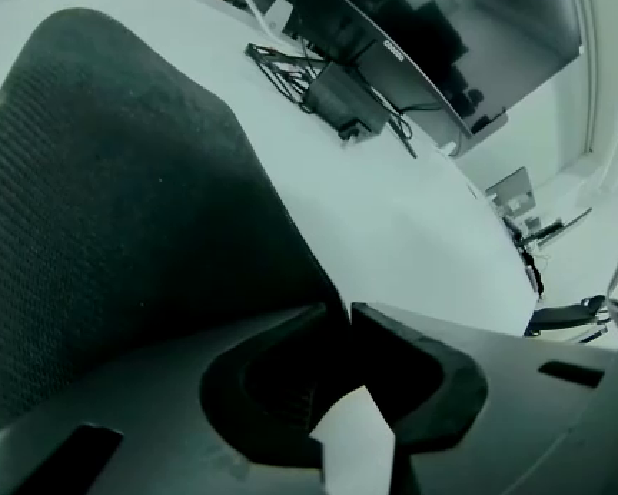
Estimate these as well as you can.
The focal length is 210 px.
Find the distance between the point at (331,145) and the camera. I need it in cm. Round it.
Around 20 centimetres.
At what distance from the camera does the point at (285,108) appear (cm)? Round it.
Around 18 centimetres.
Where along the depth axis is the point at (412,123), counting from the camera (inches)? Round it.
Around 18 inches.
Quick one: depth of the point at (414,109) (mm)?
Around 429 millimetres.
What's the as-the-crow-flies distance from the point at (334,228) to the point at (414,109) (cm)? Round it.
Around 49 centimetres.
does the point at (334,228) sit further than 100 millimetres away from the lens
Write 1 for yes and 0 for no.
1
